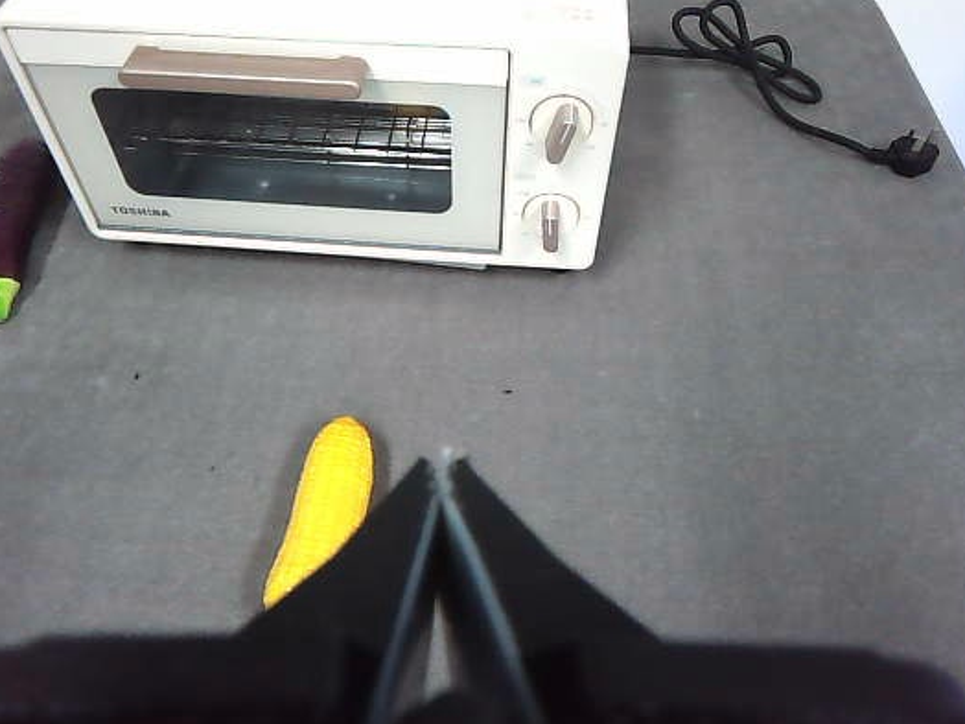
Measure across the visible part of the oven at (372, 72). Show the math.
Real size ≈ 35.6 cm
Edge pixels: (13, 72), (625, 72)
Apparent size = 625 - 13 = 612 px
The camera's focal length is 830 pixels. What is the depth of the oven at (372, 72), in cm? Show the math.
Depth = focal length * real size / apparent size = 830 * 35.6 / 612 = 48.3 cm
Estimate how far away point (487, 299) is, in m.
0.600
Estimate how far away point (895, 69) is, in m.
0.779
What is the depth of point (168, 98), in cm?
52.7
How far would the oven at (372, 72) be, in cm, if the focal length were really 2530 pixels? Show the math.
Depth = focal length * real size / apparent size = 2530 * 35.6 / 612 = 147.2 cm
